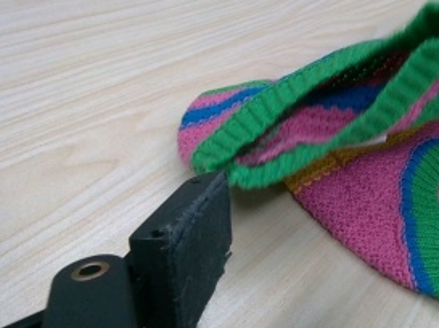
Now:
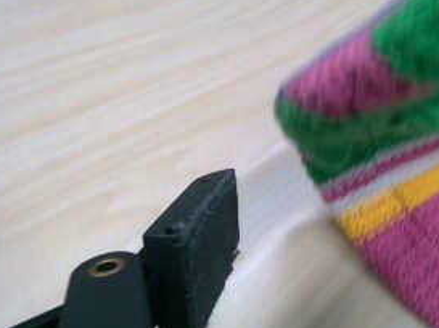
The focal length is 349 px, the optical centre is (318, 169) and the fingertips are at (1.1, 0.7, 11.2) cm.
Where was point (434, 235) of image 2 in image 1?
[366, 183]
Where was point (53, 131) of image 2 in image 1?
[18, 92]
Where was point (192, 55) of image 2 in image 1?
[159, 31]
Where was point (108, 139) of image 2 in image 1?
[72, 100]
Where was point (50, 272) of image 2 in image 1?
[11, 210]
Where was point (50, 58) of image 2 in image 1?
[17, 29]
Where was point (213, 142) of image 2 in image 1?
[174, 105]
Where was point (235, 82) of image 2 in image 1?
[199, 55]
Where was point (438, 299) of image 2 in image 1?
[369, 236]
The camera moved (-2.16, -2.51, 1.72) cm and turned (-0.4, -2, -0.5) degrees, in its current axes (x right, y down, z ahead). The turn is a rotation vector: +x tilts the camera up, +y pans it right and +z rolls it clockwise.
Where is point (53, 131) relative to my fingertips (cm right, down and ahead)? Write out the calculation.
Match in image 1: (18, 92)
Lens distortion: small
Without the rotation = (18, 92) rotated by (0.4, 2, 0.5) degrees = (39, 89)
Disparity in y = 89 − 131 = -42 px
Pixels from centre = 89 − 169 = -80 px
Depth = (focal length × move down − pixels from centre × move ahead) / disparity = (349 × (-2.51) − (-80) × 1.72) / (-42) = (-875.99 − (-137.6)) / (-42) = -738.39 / (-42) = 17.6 cm
Right of the camera ≈ -13.5 cm
Down from the camera ≈ -2.0 cm
Offset = (right, down, depth) − fingertips = (-13.5, -2.0, 17.6) − (1.1, 0.7, 11.2) = (-14.6, -2.7, 6.4) cm
Would the fingertips close on that exact spot? no
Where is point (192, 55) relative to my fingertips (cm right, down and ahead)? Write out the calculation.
Match in image 1: (159, 31)
Lens distortion: small
Without the rotation = (159, 31) rotated by (0.4, 2, 0.5) degrees = (174, 29)
Disparity in y = 29 − 55 = -26 px
Pixels from centre = 29 − 169 = -140 px
Depth = (focal length × move down − pixels from centre × move ahead) / disparity = (349 × (-2.51) − (-140) × 1.72) / (-26) = (-875.99 − (-240.8)) / (-26) = -635.19 / (-26) = 24.4 cm
Right of the camera = (x − centre x) × depth / focal length = (192 − 318) × 24.4 / 349 = -8.8 cm
Down from the camera = (y − centre y) × depth / focal length = (55 − 169) × 24.4 / 349 = -8.0 cm
Offset = (right, down, depth) − fingertips = (-8.8, -8.0, 24.4) − (1.1, 0.7, 11.2) = (-9.9, -8.7, 13.2) cm
Would the fingertips close on that exact spot? no
